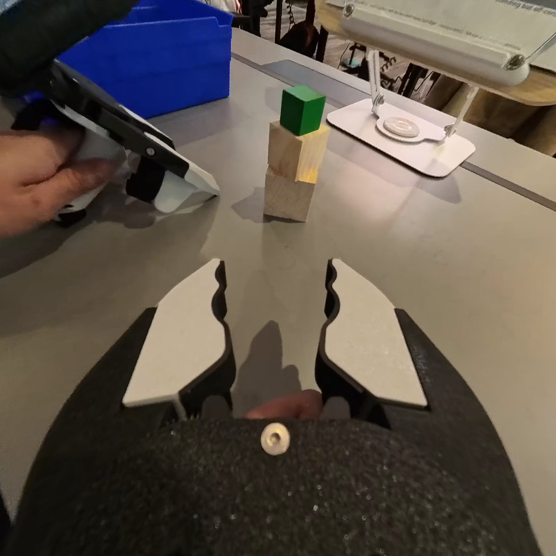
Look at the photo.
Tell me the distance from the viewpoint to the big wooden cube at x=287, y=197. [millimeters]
It's 243 millimeters away.

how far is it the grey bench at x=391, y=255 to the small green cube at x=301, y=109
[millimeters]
About 164 millimeters.

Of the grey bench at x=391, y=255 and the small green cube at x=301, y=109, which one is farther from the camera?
The grey bench, I'd say.

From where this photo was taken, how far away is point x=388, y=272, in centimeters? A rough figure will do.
It's about 24 centimeters away.

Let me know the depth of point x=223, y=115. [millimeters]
Roughly 390 millimeters from the viewpoint.

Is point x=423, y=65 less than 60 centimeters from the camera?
Yes.

